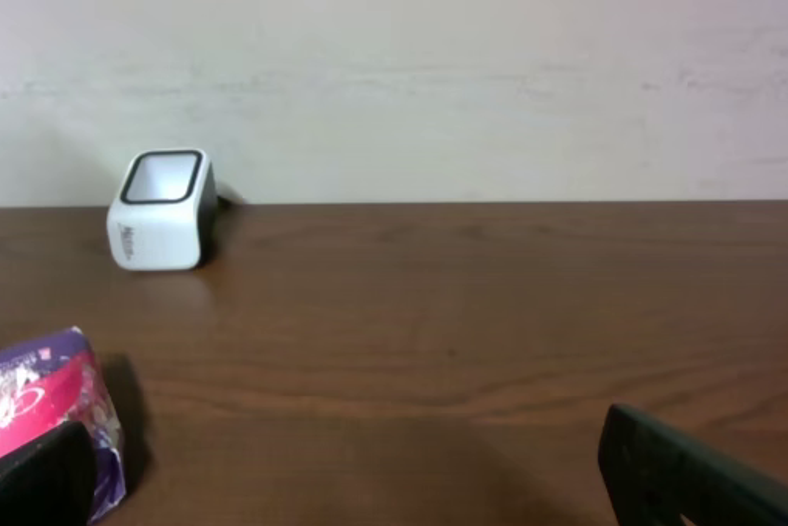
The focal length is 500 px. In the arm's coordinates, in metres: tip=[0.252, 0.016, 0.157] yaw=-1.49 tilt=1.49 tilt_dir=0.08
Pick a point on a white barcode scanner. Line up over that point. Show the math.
White barcode scanner: at (164, 206)
Where the gripper would land: below the image
Offset right in the image: about -0.168 m
Offset up in the image: about 0.377 m
Image right, in the arm's axes = (cos(yaw), sin(yaw)) = (cos(-1.49), sin(-1.49)) = (0.081, -0.997)
Image up, in the arm's axes = (-sin(yaw), cos(yaw)) = (0.997, 0.081)
Move = offset right * image right + offset up * image up = -0.168 * (0.081, -0.997) + 0.377 * (0.997, 0.081) = (0.362, 0.198) m
Target = tip + move = (0.252, 0.016) + (0.362, 0.198) = (0.614, 0.214) m
Distance to move = sqrt(0.362^2 + 0.198^2) = 0.413 m
Lined up already (within 0.02 m)? 0.413 >= 0.02, so no
